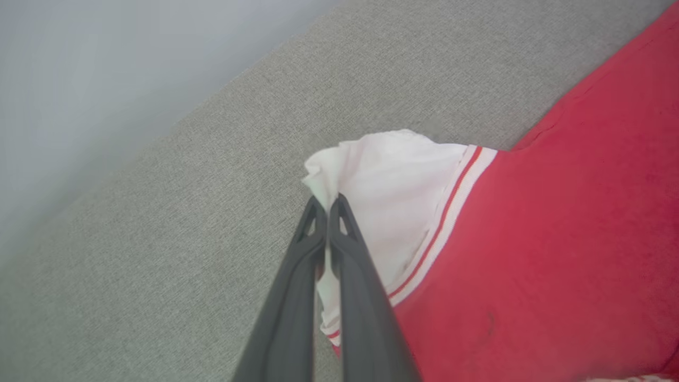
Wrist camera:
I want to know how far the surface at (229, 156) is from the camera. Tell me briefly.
Roughly 22.1cm.

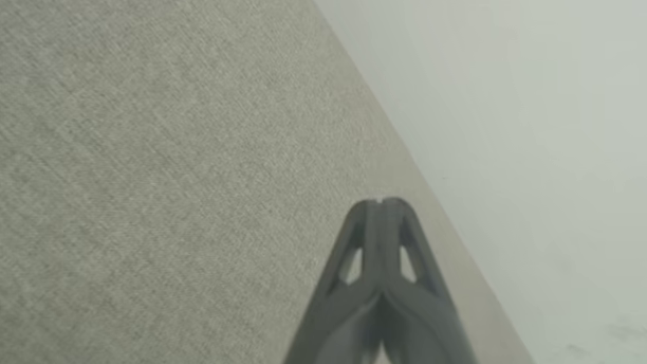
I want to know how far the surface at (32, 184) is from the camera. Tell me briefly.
Roughly 17.4cm.

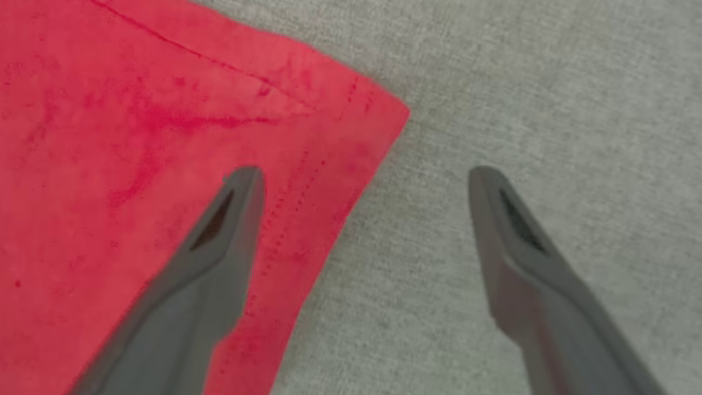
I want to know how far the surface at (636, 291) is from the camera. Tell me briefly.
Roughly 16.3cm.

